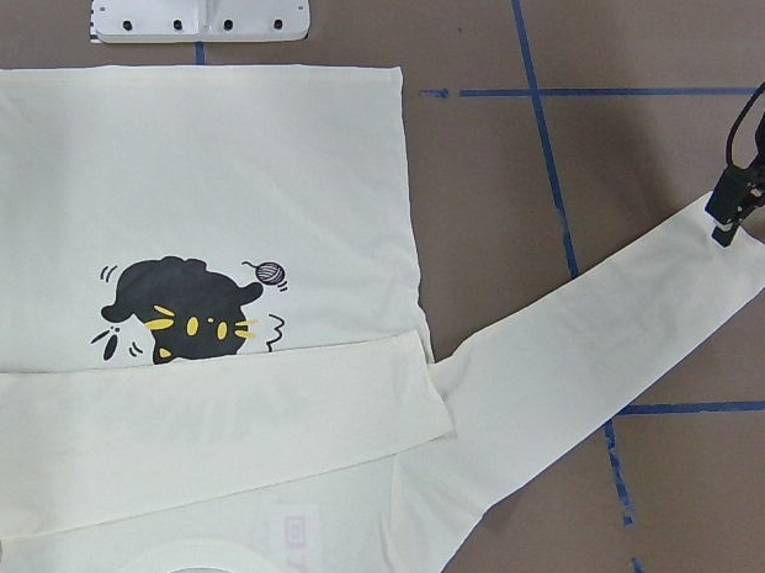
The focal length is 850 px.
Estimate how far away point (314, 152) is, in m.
0.971
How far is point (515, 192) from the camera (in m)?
0.964
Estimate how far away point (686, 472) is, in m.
0.841
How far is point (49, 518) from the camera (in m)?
0.781
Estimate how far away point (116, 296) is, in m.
0.879
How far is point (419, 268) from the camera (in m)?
0.916
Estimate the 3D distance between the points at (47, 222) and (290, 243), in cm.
26.3
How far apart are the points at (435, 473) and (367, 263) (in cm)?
23.8
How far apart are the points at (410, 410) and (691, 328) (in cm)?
32.4
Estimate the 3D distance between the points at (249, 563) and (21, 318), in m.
0.337
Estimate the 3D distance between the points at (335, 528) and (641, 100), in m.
0.641
